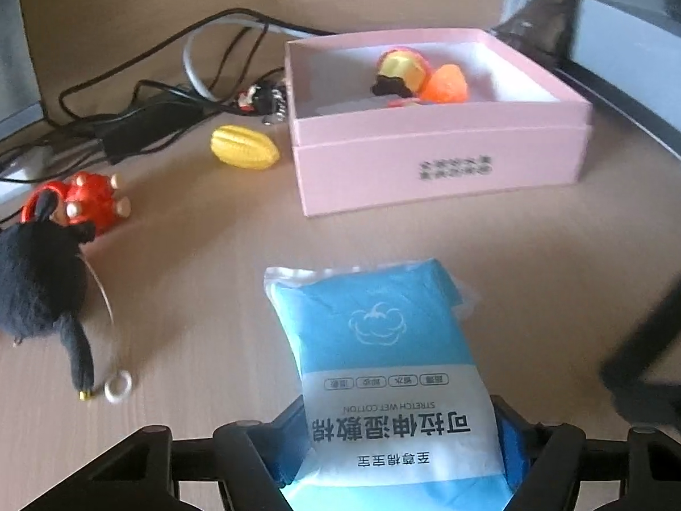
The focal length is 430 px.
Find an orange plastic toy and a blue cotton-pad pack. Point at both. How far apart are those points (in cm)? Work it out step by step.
Orange plastic toy: at (88, 195), depth ≈ 23.2 cm
Blue cotton-pad pack: at (397, 403), depth ≈ 12.4 cm
Difference across the image ≈ 23.9 cm
Depth difference = 23.2 − 12.4 = 10.8 cm
Straight-line distance = √(difference across the image² + depth difference²) = √(23.9² + 10.8²) = 26.2 cm
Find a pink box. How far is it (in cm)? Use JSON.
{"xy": [520, 131], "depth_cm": 24.4}
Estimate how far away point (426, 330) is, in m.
0.139
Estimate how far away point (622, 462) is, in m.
0.082
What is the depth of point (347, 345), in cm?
13.6
